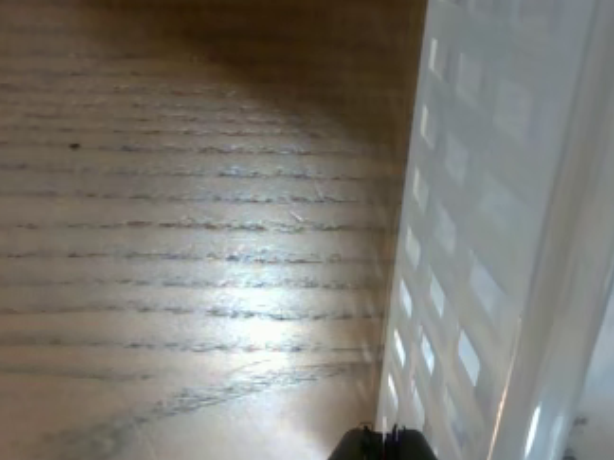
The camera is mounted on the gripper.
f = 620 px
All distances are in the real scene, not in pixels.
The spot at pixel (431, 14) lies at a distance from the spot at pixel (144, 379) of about 111 mm.
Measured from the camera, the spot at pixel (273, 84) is 133 mm away.
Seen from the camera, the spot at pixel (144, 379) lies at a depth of 160 mm.
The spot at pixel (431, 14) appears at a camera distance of 128 mm.
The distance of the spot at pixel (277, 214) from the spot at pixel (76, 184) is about 43 mm.
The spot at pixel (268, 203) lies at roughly 144 mm from the camera.
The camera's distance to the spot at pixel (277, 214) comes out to 145 mm.
